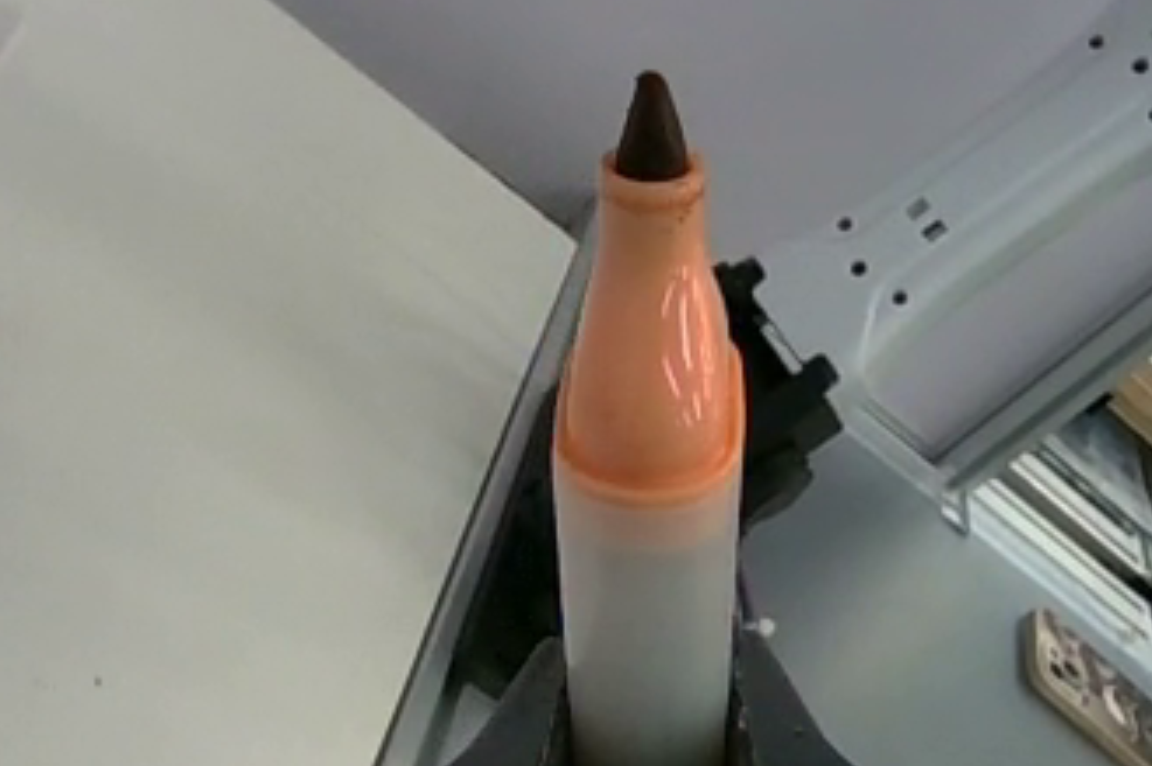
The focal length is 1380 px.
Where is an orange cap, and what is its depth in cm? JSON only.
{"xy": [653, 383], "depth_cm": 9.9}
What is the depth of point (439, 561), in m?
0.550
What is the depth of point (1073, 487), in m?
1.036
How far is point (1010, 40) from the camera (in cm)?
74.8
